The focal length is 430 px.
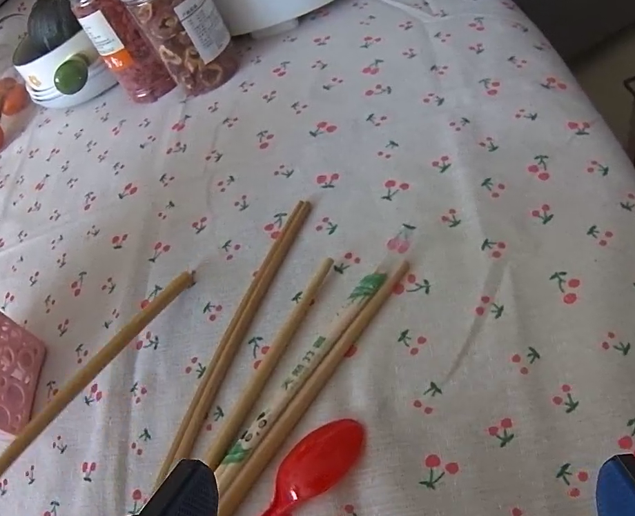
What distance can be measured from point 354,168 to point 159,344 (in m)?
0.151

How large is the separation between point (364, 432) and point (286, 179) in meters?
0.166

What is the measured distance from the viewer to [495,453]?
18.6cm

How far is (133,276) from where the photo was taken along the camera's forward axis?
1.029 feet

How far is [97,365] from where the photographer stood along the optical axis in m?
0.282

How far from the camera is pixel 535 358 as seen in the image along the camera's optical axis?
201 mm

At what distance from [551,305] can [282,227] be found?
154mm

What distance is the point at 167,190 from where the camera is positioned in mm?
348

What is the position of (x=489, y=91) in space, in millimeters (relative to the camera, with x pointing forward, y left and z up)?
(302, -105, 109)

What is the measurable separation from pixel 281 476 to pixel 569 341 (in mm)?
139

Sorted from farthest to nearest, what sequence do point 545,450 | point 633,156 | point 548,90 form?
1. point 633,156
2. point 548,90
3. point 545,450

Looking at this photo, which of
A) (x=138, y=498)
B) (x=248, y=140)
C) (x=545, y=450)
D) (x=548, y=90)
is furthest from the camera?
(x=248, y=140)

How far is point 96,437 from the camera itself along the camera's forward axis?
25.7 centimetres

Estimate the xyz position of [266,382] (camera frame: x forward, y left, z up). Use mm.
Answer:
(241, 25, -59)

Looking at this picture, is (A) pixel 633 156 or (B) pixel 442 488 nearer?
(B) pixel 442 488

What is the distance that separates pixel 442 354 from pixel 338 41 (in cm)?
27.4

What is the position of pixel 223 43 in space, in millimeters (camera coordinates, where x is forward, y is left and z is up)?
(380, 80, 171)

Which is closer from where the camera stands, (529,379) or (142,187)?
(529,379)

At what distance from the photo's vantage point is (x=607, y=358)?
18.8 cm

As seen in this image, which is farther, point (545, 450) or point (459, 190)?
point (459, 190)

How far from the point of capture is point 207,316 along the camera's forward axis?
0.276 m

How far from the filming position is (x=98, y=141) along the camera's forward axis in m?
0.418
